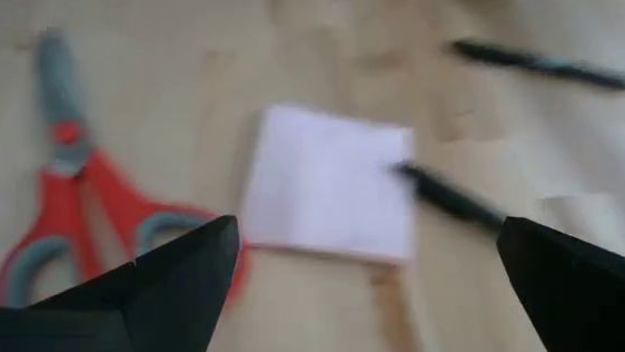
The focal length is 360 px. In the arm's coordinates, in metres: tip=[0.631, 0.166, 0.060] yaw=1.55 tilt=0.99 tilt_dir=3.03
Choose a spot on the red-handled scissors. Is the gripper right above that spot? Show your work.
Red-handled scissors: pixel (75, 189)
Spot straight below the gripper: (347, 282)
Error right in the picture ≈ -0.114 m
Error up in the picture ≈ 0.029 m
Picture right, in the arm's axes = (cos(yaw), sin(yaw)) = (cos(1.55), sin(1.55)) = (0.021, 1.000)
Picture up, in the arm's axes = (-sin(yaw), cos(yaw)) = (-1.000, 0.021)
Move = error right · picture right + error up · picture up = -0.114 · (0.021, 1.000) + 0.029 · (-1.000, 0.021) = (-0.031, -0.113) m
Goal = tip + move = (0.631, 0.166) + (-0.031, -0.113) = (0.600, 0.053) m
Length of the move = √((-0.031)² + (-0.113)²) = 0.117 m
Lined up (within 0.02 m)? 0.117 ≥ 0.02, so no
